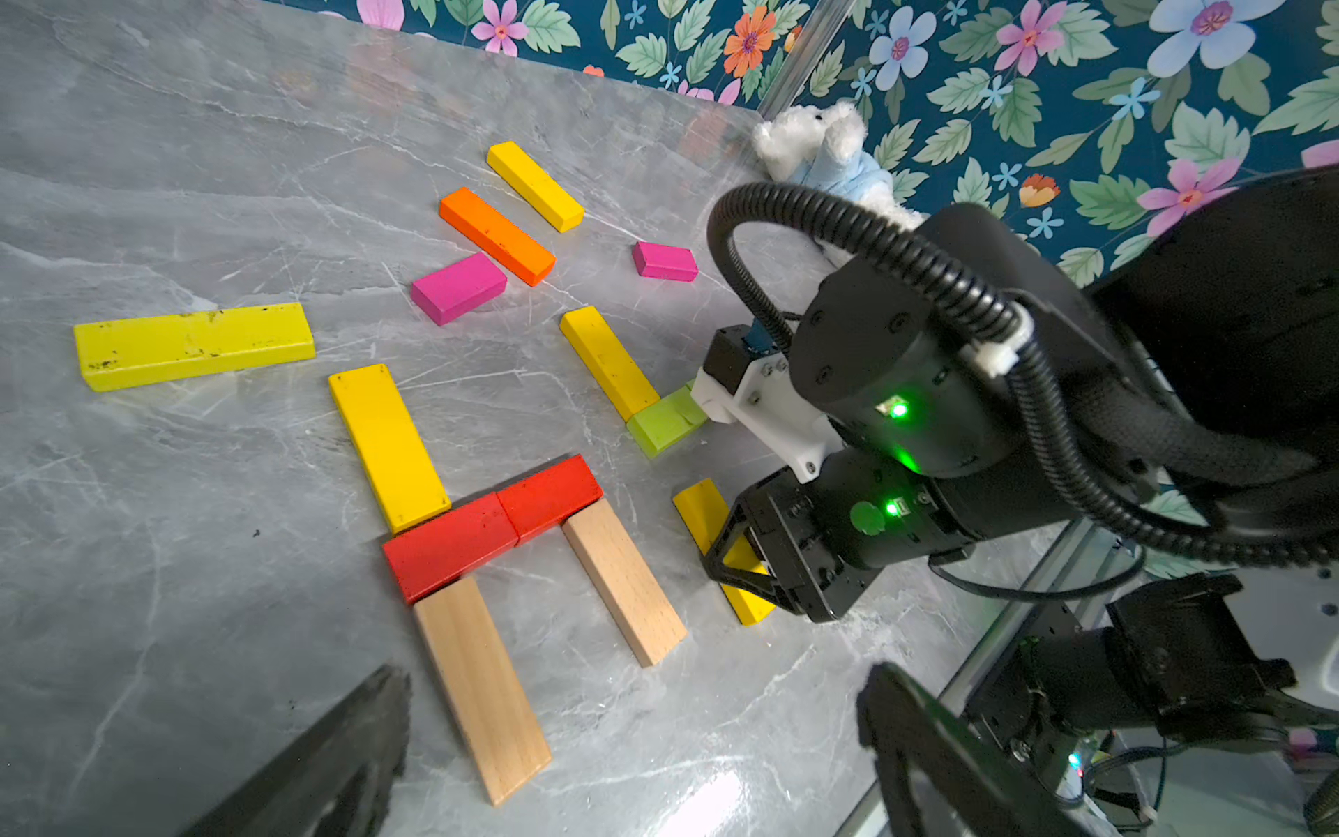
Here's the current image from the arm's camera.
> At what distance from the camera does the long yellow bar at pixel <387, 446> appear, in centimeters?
Approximately 25.1 cm.
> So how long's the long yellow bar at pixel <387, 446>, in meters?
I'd say 0.091 m.
